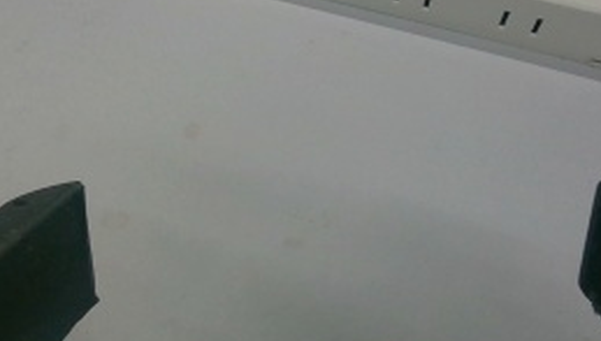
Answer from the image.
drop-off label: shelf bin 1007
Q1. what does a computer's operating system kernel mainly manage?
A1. hardware and system resources

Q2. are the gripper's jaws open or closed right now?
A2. they're open

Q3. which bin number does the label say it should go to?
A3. bin 1007

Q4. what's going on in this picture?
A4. two dark gripper fingers are over a pale grey surface with a few faint spots, and a whitish object with small dark slots is at the top right.

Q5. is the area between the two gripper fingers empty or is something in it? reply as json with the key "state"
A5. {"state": "empty"}

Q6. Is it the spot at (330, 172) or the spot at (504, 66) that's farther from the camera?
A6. The spot at (504, 66).

